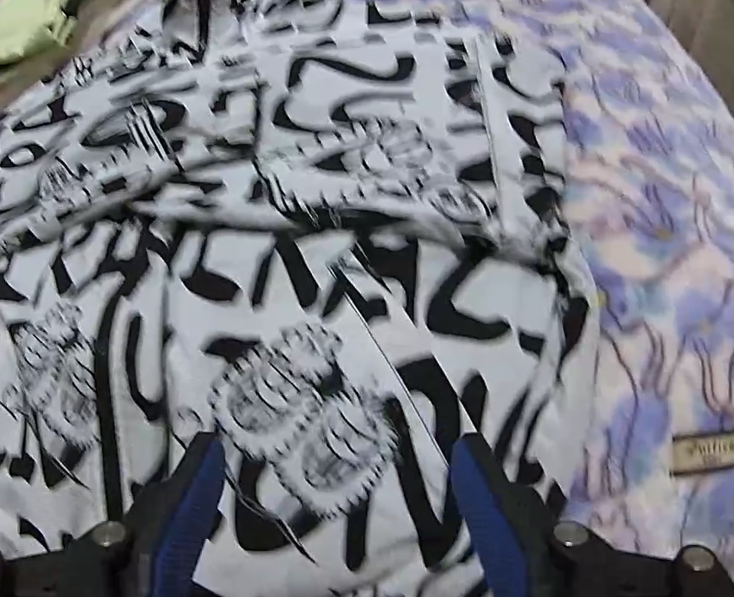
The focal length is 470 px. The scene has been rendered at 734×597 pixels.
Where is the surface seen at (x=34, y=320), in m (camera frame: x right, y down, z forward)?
(-0.221, 0.012, 0.256)

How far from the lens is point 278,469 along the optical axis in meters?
0.223

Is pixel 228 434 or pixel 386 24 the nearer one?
pixel 228 434

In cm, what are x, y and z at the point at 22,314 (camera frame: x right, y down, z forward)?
(-23.7, 0.8, 26.0)

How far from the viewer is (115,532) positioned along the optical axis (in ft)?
0.227

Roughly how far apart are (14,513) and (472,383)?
299 millimetres

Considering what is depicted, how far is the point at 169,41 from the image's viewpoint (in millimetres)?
429

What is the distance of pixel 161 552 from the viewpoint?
0.068 m

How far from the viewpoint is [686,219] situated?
0.907ft

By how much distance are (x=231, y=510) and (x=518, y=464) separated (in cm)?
14.8

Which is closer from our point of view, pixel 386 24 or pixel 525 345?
pixel 525 345

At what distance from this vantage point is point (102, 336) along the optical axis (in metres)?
0.243

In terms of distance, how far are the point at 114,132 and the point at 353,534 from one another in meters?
0.357

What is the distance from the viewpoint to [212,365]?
9.51 inches

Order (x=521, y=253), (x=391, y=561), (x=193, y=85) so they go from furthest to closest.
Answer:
(x=193, y=85) → (x=521, y=253) → (x=391, y=561)

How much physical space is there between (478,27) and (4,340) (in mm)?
495

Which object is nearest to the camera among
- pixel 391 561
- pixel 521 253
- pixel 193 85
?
pixel 391 561

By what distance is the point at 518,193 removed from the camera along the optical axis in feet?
0.903

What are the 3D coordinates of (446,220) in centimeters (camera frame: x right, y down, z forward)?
(4.8, -4.7, 27.7)

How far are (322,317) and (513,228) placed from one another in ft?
0.405

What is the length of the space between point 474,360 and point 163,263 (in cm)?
20.1

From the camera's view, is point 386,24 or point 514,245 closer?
point 514,245

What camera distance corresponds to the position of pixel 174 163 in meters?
0.318
